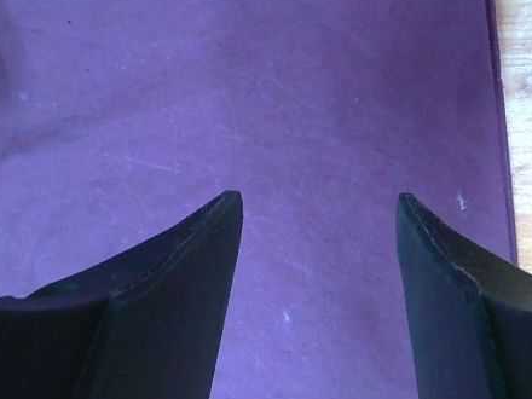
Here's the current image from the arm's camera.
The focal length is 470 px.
the purple cloth at (x=189, y=28) distance along gripper axis: 3.2 inches
the purple cloth at (x=189, y=28) horizontal side vs hand: Left
